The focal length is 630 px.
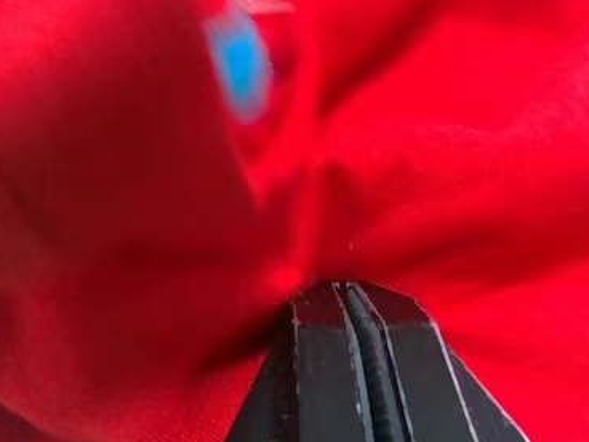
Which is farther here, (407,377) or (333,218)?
(333,218)

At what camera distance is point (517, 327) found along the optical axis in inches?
3.89

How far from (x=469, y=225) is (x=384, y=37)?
0.033 metres

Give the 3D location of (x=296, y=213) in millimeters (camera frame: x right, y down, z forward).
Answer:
(0, -1, 87)

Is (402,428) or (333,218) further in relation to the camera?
(333,218)

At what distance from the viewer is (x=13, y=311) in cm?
7.2

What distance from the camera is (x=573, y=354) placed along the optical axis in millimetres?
96

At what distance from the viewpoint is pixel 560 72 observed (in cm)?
10.1

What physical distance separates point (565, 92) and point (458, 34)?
21 mm

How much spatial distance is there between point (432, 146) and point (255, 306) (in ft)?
0.115

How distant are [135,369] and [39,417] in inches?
0.53

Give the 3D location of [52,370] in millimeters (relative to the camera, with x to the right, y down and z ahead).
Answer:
(-29, 18, 74)

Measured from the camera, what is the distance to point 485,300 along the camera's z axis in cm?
10.1

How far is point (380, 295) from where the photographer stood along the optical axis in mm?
82

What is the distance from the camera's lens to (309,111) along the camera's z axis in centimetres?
9.1

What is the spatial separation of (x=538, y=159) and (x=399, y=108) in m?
0.023

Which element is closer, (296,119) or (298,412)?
(298,412)

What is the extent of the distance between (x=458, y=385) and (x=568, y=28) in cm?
7.1

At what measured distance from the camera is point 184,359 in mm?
80

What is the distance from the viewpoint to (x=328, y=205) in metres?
0.093

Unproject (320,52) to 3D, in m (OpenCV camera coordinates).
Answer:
(0.004, -0.025, 0.096)
